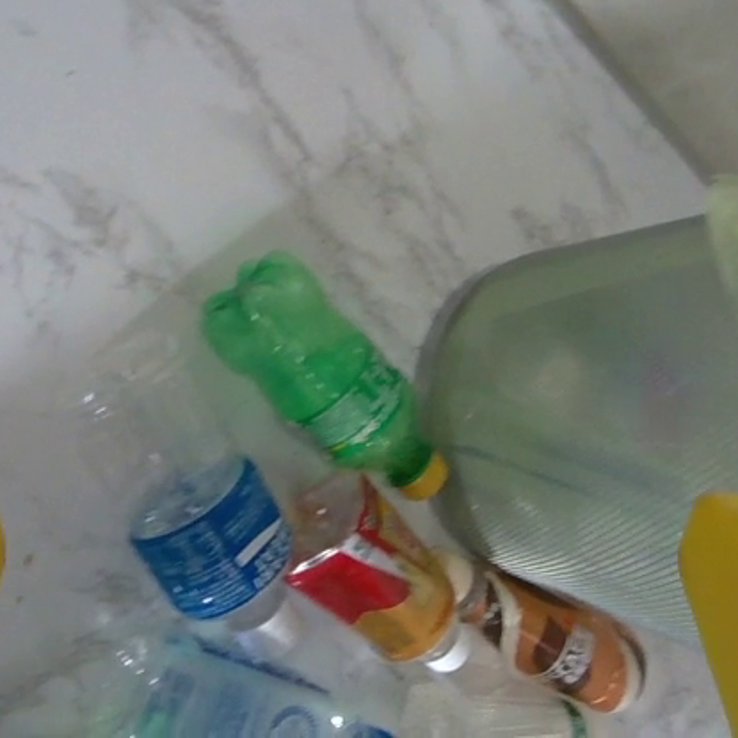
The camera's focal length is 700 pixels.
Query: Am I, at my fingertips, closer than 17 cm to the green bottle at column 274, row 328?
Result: No
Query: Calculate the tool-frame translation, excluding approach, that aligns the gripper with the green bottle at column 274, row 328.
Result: Left 3.3 cm; down 9.8 cm
